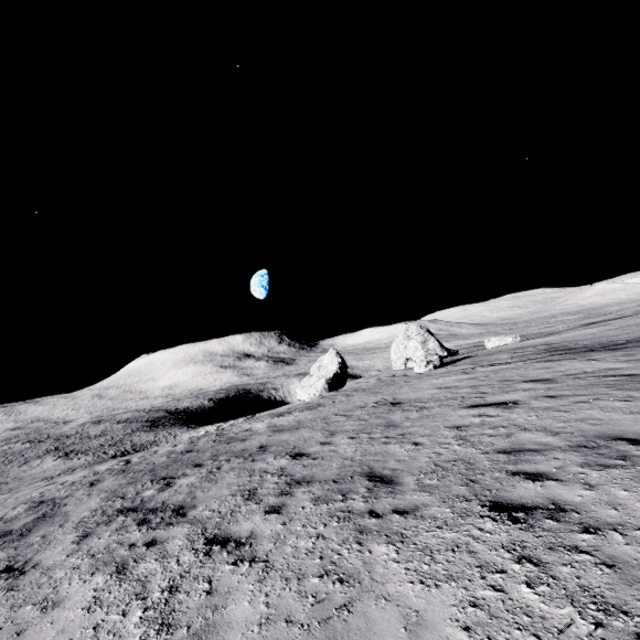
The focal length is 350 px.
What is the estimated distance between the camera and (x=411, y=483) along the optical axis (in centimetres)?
577

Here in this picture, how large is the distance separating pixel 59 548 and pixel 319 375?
3833cm

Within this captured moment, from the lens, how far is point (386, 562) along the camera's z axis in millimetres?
3892

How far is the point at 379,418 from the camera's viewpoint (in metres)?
11.7

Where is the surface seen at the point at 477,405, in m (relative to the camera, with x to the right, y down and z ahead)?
(4.57, 2.54, 10.24)

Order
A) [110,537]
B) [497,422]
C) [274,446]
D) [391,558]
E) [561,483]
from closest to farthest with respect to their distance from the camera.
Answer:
[391,558] < [561,483] < [110,537] < [497,422] < [274,446]

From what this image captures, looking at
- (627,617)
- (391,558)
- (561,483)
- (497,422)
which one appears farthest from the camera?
(497,422)

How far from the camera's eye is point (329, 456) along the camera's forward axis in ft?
27.7

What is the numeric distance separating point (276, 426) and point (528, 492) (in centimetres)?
1213

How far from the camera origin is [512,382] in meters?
12.5

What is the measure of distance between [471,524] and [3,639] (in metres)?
5.77

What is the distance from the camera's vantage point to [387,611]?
3.20 meters

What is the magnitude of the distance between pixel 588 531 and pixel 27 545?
386 inches

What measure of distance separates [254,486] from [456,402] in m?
7.10

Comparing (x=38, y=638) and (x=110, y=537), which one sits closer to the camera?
(x=38, y=638)

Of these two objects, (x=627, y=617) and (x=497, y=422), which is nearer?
(x=627, y=617)

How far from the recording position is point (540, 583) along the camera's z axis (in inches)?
124

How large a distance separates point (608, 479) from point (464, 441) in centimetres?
286

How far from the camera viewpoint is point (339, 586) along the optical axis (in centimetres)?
367

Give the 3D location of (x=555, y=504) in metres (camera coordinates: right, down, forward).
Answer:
(2.85, 2.26, 4.25)

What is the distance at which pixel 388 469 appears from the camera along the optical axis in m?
6.67

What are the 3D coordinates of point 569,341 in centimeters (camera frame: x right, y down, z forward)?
(1553, 145, 2201)

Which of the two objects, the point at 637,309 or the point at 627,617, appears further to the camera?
the point at 637,309
